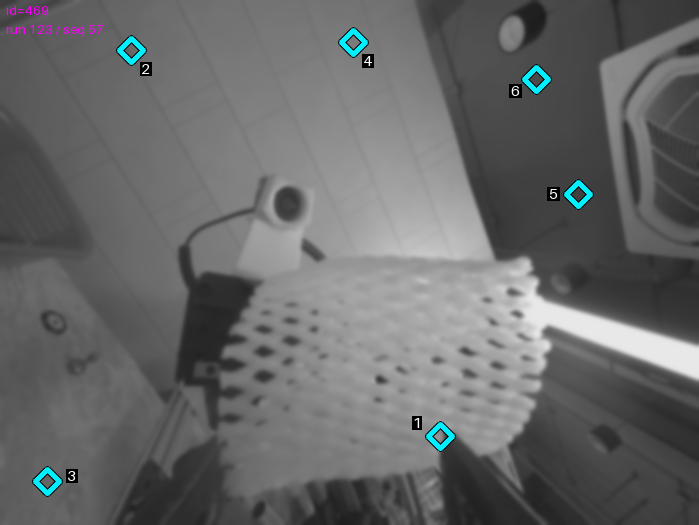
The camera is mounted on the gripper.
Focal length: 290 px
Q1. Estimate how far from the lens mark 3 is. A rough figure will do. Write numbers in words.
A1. thirteen inches

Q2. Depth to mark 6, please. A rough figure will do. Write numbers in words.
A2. eighty-four inches

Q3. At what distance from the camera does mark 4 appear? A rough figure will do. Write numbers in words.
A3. twenty-six inches

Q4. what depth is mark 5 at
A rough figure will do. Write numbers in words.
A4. eighty-eight inches

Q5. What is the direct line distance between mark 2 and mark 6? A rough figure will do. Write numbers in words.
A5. ninety-seven inches

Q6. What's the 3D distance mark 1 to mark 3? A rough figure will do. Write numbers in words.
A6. nineteen inches

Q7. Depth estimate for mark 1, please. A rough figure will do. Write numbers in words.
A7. four inches

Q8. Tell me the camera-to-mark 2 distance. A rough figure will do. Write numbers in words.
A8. twenty-two inches

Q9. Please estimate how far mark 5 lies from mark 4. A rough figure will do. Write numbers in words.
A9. eighty-nine inches

